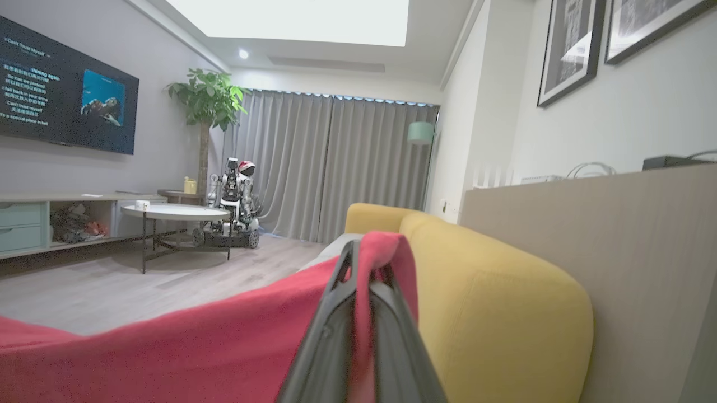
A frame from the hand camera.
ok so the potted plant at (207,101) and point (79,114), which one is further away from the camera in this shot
the potted plant at (207,101)
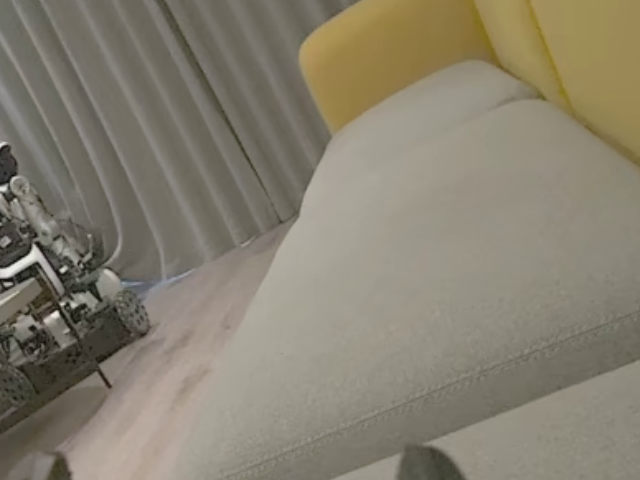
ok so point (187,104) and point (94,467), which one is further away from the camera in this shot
point (187,104)
